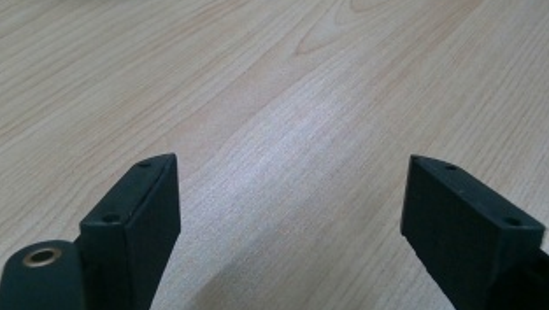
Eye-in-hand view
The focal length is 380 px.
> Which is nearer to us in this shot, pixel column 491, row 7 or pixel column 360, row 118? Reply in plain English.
Pixel column 360, row 118.
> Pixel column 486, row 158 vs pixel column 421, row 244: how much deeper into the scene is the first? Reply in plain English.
Approximately 56 millimetres.
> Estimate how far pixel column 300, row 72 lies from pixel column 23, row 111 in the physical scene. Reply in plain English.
About 119 millimetres, straight-line.
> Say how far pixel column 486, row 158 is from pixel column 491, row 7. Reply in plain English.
Best guess: 100 millimetres.
